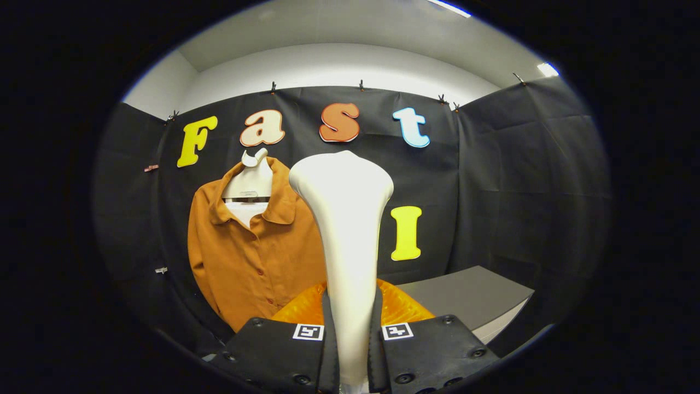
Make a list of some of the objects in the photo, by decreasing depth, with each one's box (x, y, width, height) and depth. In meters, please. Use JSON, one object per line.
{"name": "yellow letter", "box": [390, 206, 32, 54], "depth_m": 0.868}
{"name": "blue and white letter", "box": [393, 107, 37, 41], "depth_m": 0.852}
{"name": "orange letter", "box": [319, 103, 40, 39], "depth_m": 0.800}
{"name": "yellow letter", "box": [240, 109, 45, 38], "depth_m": 0.729}
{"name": "white clothes hanger", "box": [221, 148, 52, 54], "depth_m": 0.378}
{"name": "brown jacket", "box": [188, 157, 137, 175], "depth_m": 0.340}

